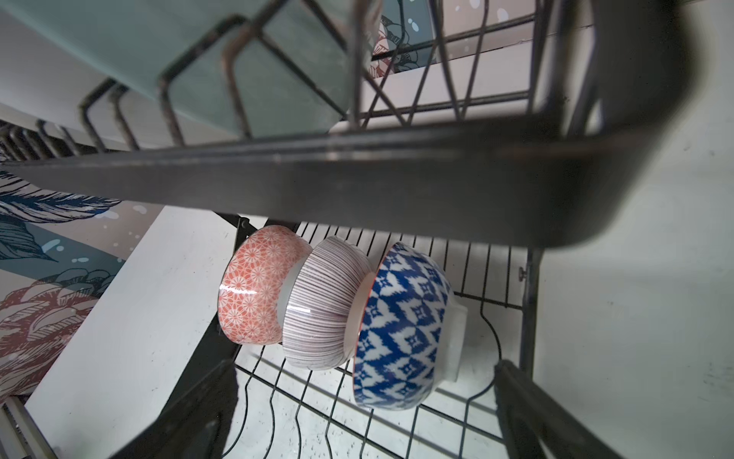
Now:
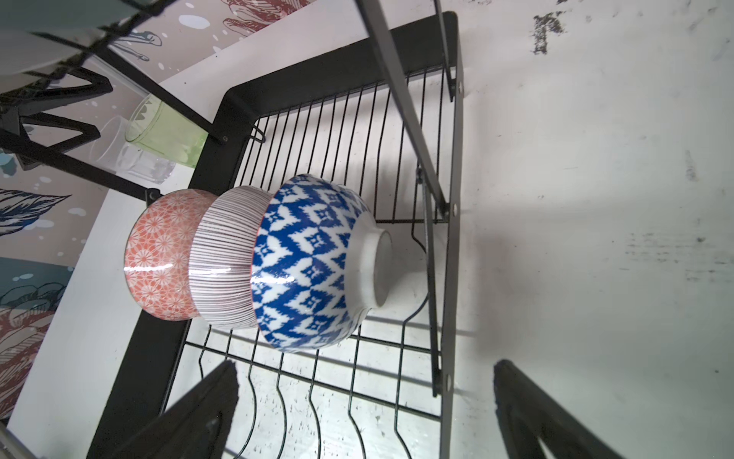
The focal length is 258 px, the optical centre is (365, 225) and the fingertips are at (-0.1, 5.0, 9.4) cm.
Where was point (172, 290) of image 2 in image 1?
[254, 318]
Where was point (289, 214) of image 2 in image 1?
[396, 282]
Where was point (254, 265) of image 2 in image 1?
[363, 322]
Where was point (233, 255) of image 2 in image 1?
[326, 302]
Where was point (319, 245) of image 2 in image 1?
[422, 317]
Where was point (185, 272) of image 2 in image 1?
[269, 304]
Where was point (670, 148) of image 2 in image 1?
out of view
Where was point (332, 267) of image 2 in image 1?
[430, 340]
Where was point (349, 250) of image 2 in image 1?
[443, 325]
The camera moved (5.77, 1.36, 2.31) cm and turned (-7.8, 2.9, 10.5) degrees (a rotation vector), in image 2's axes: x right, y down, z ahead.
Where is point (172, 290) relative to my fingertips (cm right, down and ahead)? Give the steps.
Same point in image 1: (254, 318)
Lens distortion: small
With the camera's turn undone = (254, 318) rotated by (7.8, -2.9, -10.5) degrees = (259, 301)
Disparity in x = 259 - 172 = 87 px
Pixels from centre = 259 - 365 = -106 px
Depth = (focal length × move right - pixels from centre × move ahead) / disparity = (258 × 5.77 - (-106) × 2.31) / 87 = (1488.66 - (-244.86)) / 87 = 1733.52 / 87 = 19.9 cm
Right of the camera ≈ -14.9 cm
Down from the camera ≈ 4.7 cm
Offset = (right, down, depth) - fingertips = (-14.9, 4.7, 19.9) - (-0.1, 5.0, 9.4) = (-14.8, -0.3, 10.5) cm
Would closing now pinch that exact spot? no
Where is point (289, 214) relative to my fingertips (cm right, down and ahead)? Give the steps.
Same point in image 1: (396, 282)
Lens distortion: small
With the camera's turn undone = (396, 282) rotated by (7.8, -2.9, -10.5) degrees = (389, 241)
Disparity in x = 389 - 289 = 100 px
Pixels from centre = 389 - 365 = 24 px
Depth = (focal length × move right - pixels from centre × move ahead) / disparity = (258 × 5.77 - 24 × 2.31) / 100 = (1488.66 - 55.44) / 100 = 1433.22 / 100 = 14.3 cm
Right of the camera = (x - centre x) × depth / focal length = (289 - 365) × 14.3 / 258 = -4.2 cm
Down from the camera = (y - centre y) × depth / focal length = (214 - 225) × 14.3 / 258 = -0.6 cm
Offset = (right, down, depth) - fingertips = (-4.2, -0.6, 14.3) - (-0.1, 5.0, 9.4) = (-4.1, -5.6, 4.9) cm
Would closing now pinch that exact spot? no
